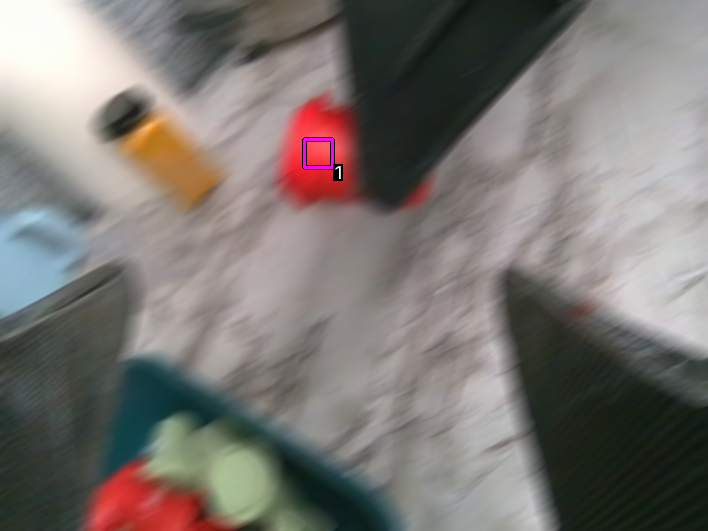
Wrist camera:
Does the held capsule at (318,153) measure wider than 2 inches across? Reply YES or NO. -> NO
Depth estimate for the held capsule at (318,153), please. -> About 7.3 inches.
